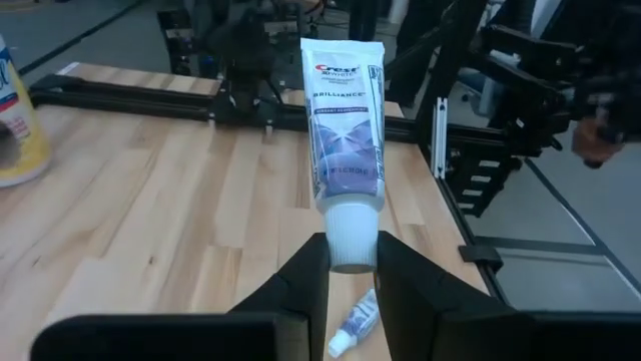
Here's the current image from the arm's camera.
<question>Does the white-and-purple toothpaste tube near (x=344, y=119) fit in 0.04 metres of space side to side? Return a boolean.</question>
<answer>true</answer>
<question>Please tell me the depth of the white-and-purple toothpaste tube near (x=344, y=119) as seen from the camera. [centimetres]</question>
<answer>11.6 centimetres</answer>
